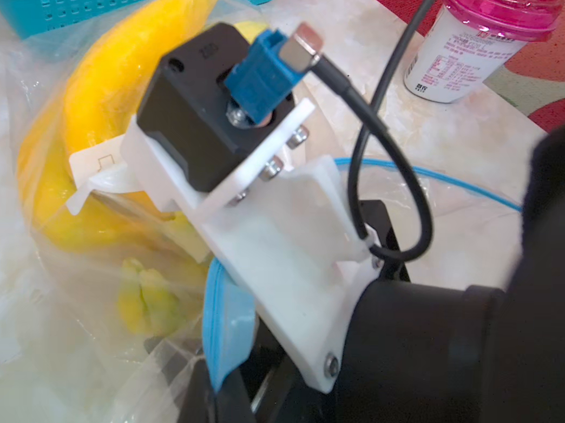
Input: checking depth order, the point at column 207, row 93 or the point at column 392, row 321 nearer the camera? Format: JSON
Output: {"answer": "point at column 207, row 93"}
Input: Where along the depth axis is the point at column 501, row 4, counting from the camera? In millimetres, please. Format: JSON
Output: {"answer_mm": 319}
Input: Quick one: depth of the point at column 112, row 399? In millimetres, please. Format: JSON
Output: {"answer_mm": 214}
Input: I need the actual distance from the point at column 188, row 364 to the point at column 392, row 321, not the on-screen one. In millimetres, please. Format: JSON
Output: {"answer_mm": 149}
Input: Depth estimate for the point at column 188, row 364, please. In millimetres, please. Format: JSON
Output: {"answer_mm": 220}
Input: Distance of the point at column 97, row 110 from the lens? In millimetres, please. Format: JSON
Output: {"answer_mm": 132}
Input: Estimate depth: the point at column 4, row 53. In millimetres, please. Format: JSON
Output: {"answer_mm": 282}
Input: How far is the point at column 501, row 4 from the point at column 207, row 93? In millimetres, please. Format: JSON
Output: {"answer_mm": 332}
